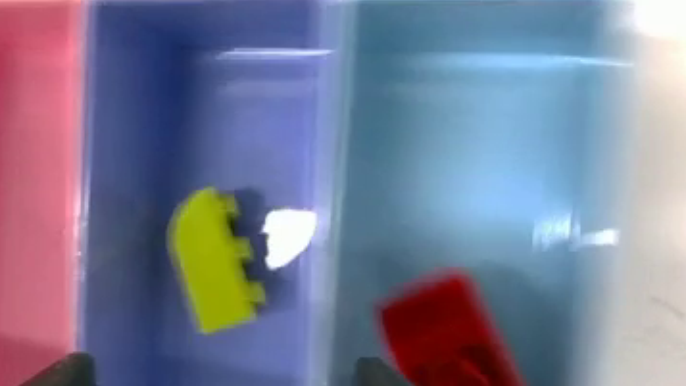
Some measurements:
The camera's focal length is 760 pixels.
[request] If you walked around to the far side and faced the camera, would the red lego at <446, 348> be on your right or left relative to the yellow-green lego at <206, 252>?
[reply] left
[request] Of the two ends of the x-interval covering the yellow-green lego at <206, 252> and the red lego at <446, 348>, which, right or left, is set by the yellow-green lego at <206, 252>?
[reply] left
